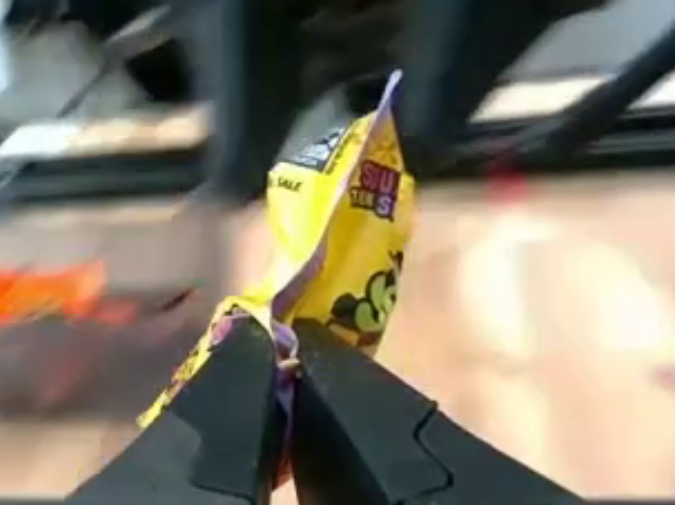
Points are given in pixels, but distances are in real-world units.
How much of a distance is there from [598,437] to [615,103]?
27.6cm

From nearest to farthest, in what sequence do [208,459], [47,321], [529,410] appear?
1. [208,459]
2. [47,321]
3. [529,410]

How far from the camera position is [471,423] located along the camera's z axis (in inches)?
15.26

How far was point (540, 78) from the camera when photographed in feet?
2.33

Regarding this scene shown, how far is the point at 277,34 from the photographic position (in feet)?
0.64

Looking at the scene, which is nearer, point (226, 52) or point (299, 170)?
point (299, 170)

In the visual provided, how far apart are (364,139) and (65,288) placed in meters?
0.40

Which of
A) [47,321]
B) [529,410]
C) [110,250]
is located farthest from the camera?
[110,250]

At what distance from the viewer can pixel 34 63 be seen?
12.185 feet

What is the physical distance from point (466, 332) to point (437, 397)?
5.5 centimetres

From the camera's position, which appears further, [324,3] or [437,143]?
[324,3]

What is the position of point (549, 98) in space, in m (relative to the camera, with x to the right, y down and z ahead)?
(0.181, -0.136, 0.666)

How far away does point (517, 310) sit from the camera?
1.501ft

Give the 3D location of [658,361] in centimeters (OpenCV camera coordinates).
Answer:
(16.6, 5.7, 41.5)

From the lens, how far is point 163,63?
0.765 ft

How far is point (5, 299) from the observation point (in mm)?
466

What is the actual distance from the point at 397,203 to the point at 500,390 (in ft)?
1.01

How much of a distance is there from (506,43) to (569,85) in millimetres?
566

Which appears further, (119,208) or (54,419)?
(119,208)

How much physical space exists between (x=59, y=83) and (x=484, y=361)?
3.47 m

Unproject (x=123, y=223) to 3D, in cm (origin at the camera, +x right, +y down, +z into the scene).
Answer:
(-17.0, -2.3, 55.4)

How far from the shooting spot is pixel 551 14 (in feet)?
0.58

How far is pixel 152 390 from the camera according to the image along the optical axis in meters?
0.39
